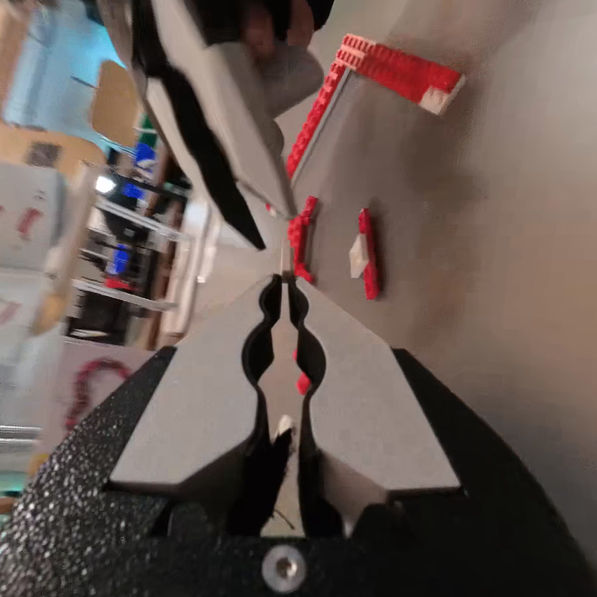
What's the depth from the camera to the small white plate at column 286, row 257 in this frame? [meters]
0.248 meters
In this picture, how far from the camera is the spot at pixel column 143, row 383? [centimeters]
8.2 centimeters
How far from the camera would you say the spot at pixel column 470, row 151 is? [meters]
0.148 meters
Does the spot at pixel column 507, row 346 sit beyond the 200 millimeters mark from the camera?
no
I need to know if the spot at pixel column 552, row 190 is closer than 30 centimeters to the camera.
yes
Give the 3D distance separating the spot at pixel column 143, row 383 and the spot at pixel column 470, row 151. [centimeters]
14.4 centimeters
